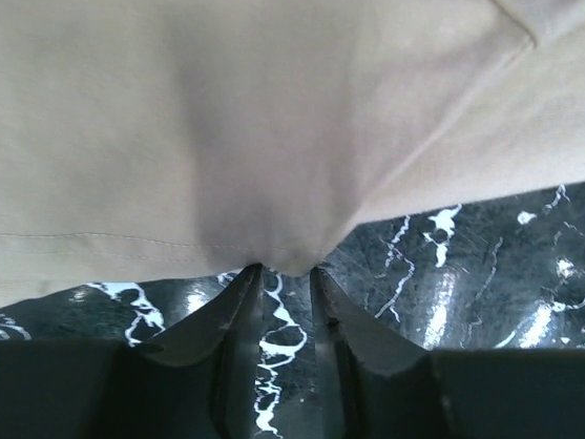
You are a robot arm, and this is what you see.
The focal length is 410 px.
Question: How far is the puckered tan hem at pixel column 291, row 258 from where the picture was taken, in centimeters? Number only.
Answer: 13.6

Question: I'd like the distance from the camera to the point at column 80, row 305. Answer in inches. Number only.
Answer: 6.2

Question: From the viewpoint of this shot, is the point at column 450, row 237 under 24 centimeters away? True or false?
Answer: True

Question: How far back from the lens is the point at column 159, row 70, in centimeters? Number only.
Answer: 9.1

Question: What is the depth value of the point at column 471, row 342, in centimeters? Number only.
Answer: 18.8

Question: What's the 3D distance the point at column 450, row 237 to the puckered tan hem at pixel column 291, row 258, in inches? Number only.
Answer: 2.5

